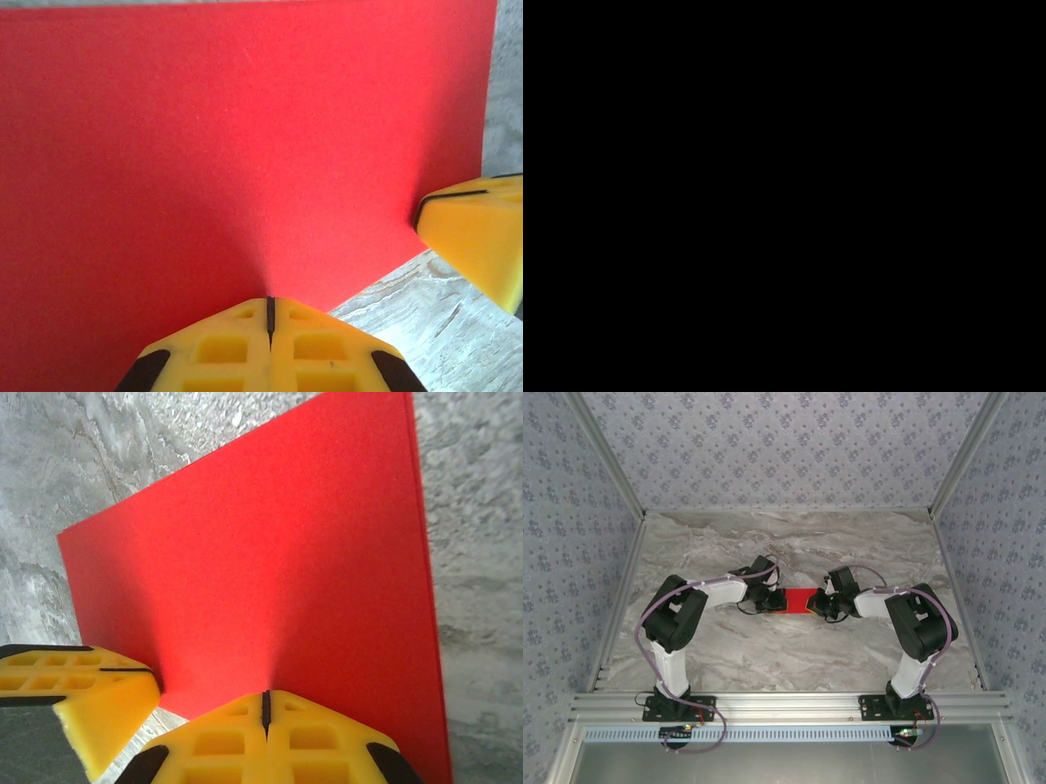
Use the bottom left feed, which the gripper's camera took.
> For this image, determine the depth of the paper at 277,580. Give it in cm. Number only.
8.2
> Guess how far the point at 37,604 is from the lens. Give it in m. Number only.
0.302
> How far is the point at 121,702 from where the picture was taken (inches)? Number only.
5.0
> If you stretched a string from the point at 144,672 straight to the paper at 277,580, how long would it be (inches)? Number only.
3.5
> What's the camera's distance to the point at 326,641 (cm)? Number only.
7.6
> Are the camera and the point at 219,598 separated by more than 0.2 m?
No
